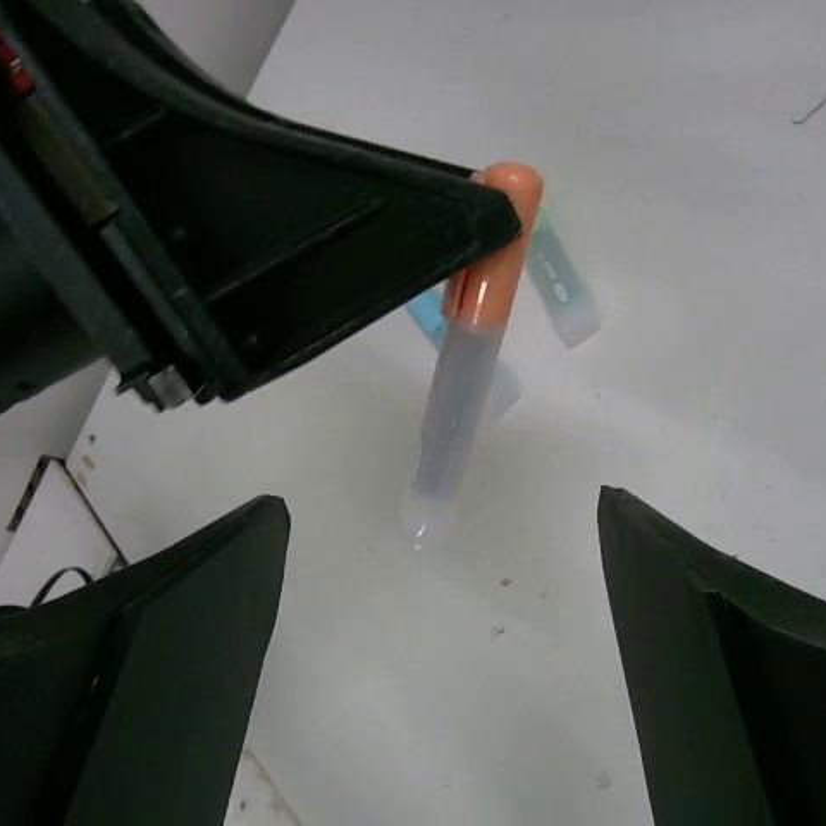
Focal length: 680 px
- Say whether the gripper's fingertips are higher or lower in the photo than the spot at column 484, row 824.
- Higher.
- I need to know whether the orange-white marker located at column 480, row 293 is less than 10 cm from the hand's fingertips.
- Yes.
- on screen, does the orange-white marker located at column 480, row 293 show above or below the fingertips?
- Above.
